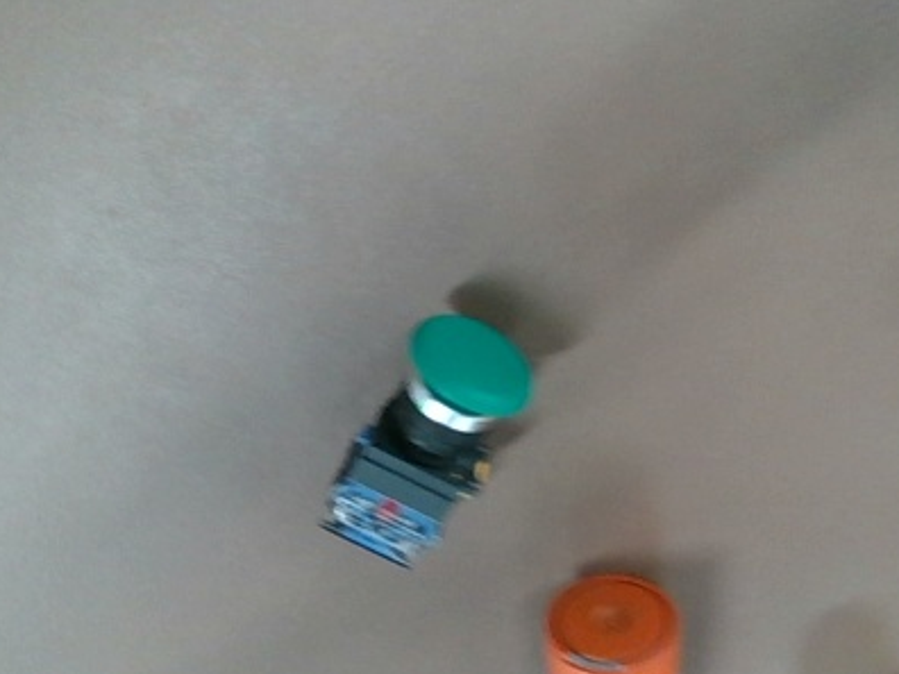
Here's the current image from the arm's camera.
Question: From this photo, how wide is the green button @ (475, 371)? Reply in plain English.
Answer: The green button @ (475, 371) has a width of 3.7 centimetres.

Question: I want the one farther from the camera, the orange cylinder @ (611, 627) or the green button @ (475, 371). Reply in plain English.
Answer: Between the green button @ (475, 371) and the orange cylinder @ (611, 627), the one that lies farther from the camera is the orange cylinder.

